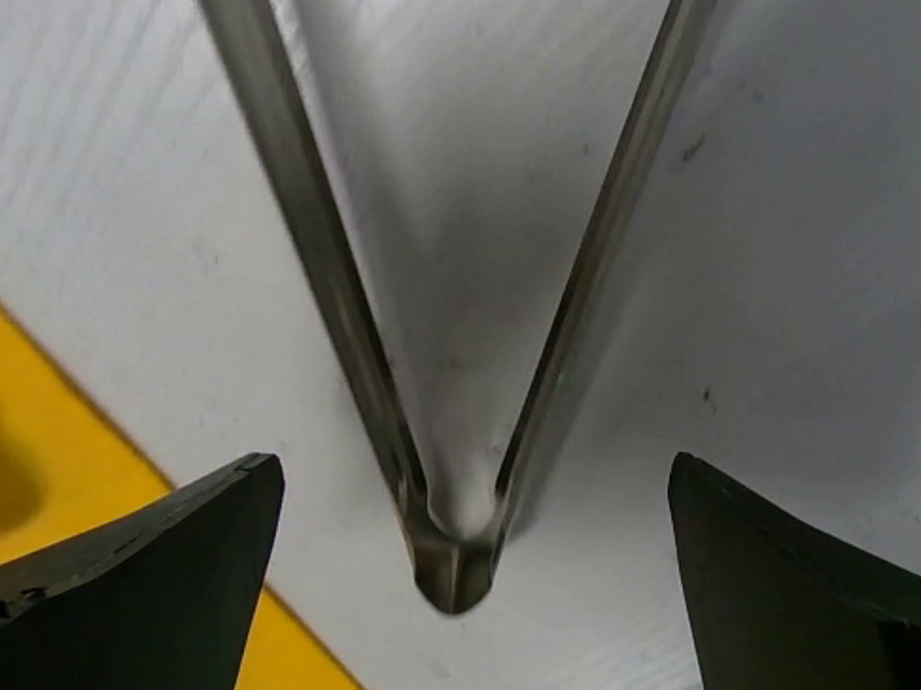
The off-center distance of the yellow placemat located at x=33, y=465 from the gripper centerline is 119 millimeters left.
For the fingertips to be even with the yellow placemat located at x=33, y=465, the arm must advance 25 millimeters.
